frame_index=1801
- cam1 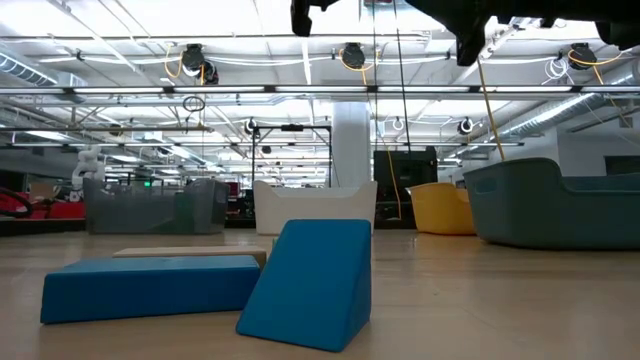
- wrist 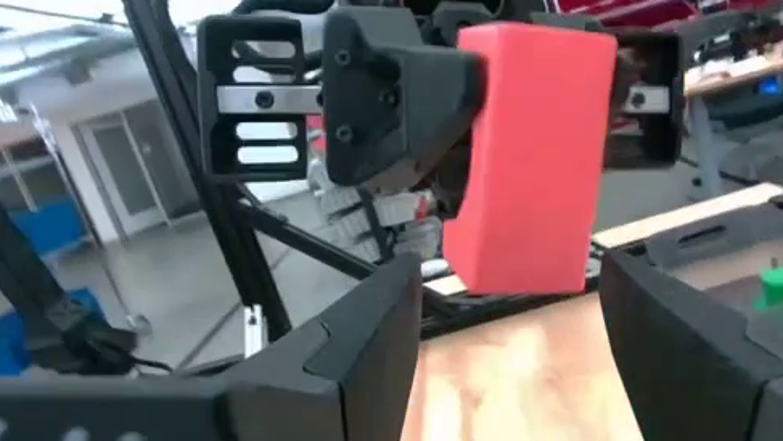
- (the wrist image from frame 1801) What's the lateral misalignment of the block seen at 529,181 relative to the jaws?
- Right: 0.2in.
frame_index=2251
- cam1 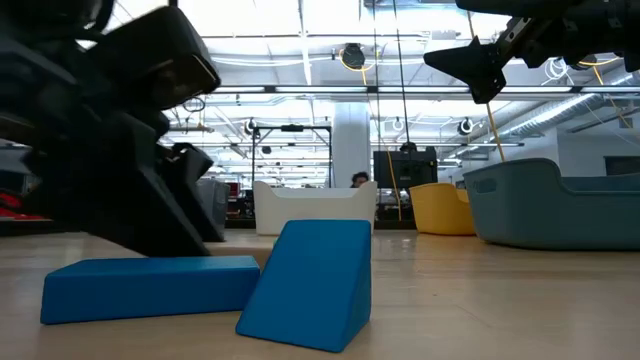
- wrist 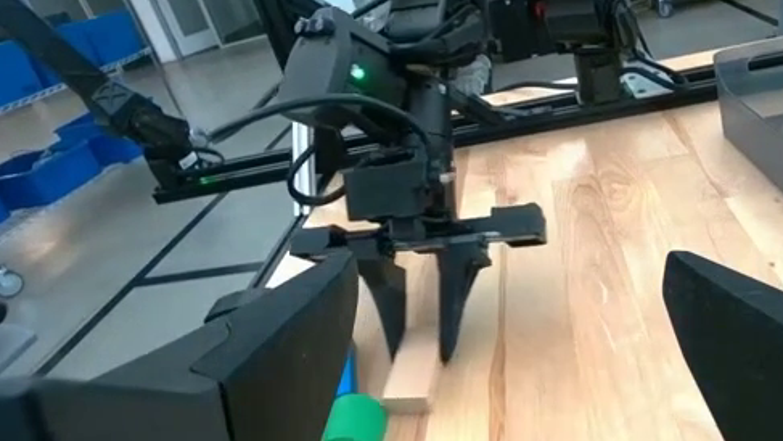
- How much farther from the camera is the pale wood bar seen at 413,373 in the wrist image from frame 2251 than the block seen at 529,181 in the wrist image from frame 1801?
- 8.7in.
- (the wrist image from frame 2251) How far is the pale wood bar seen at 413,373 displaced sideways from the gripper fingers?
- Left: 1.6in.
